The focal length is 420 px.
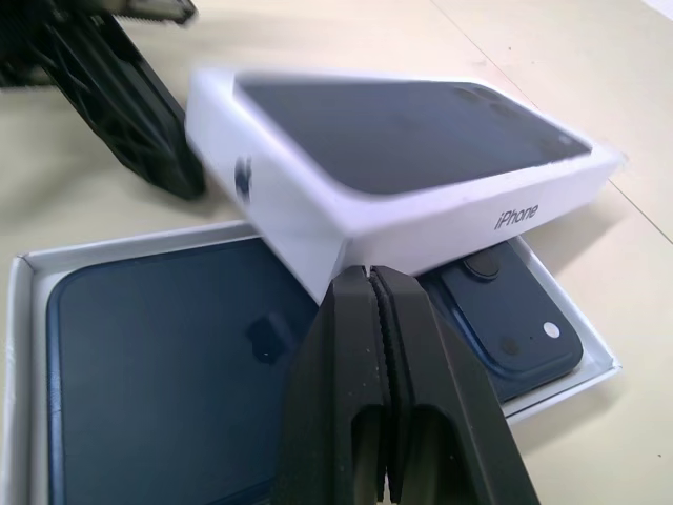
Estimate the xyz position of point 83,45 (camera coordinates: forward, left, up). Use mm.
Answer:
(142, 86, 72)

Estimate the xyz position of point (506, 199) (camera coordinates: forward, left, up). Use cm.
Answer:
(12.8, -5.5, 1.6)

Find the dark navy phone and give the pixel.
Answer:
(189,367)

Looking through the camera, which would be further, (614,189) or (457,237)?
(614,189)

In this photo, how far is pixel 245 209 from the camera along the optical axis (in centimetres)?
12.1

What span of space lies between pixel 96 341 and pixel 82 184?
76 millimetres

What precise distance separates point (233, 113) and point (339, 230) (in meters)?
0.052

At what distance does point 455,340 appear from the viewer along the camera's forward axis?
0.068 meters

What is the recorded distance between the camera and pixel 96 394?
0.099m

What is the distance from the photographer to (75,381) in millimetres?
100

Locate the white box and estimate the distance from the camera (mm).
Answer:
(20, 315), 112 mm

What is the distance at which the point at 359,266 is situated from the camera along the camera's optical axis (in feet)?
0.320

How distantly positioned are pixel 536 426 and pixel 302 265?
0.302 feet

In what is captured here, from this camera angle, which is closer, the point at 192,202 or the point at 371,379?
the point at 371,379

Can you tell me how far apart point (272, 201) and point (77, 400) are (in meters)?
0.067

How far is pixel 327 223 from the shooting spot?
95 mm

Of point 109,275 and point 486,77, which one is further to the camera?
point 486,77

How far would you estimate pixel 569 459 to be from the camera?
12.6 cm

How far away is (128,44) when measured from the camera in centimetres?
14.9
